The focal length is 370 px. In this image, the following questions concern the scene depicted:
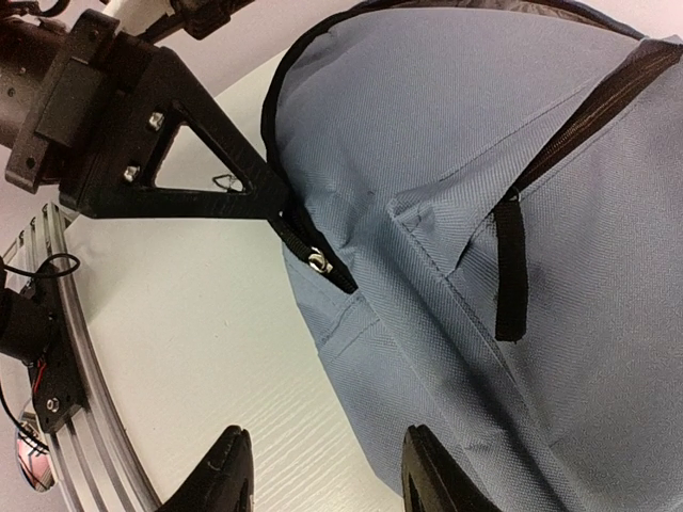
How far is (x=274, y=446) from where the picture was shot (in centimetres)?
22.2

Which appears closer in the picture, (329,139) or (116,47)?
(116,47)

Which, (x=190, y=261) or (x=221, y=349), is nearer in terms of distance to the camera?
(x=221, y=349)

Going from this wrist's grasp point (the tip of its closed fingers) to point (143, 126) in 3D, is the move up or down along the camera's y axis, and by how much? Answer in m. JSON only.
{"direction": "up", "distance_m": 0.097}

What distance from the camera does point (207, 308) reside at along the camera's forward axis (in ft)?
0.940

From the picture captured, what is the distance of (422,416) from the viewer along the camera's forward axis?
149mm

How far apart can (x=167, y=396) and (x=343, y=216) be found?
20.7cm

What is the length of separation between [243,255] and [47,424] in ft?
0.830

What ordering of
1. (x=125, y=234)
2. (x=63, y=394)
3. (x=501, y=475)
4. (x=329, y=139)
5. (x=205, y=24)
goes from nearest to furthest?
1. (x=501, y=475)
2. (x=205, y=24)
3. (x=329, y=139)
4. (x=63, y=394)
5. (x=125, y=234)

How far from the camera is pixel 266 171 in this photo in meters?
0.148

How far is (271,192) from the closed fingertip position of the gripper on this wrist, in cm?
10.2

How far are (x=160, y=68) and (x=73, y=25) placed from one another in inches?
13.46

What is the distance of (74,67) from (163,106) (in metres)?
0.037

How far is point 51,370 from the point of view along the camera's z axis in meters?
0.269

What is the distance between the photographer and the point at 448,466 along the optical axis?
69 mm

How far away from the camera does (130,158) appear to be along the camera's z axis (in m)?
0.113

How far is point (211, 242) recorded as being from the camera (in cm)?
31.8

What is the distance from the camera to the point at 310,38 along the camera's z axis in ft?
0.783

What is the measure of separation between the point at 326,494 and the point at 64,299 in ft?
1.073

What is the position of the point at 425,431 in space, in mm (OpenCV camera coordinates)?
(24, 45, 86)

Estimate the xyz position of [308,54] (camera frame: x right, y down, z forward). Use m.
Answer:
(-0.017, -0.142, 0.231)

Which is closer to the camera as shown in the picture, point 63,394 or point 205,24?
point 205,24

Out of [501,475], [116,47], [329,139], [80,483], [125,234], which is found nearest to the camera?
[116,47]

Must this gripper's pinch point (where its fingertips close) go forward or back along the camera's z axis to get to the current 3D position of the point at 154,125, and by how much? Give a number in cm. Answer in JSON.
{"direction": "forward", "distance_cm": 2.1}

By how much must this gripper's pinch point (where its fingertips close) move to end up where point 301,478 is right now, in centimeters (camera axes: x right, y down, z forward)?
(-2.3, 9.2, 11.4)

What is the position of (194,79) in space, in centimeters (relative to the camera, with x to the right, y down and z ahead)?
(-5.1, -6.5, 11.8)

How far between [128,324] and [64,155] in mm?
241
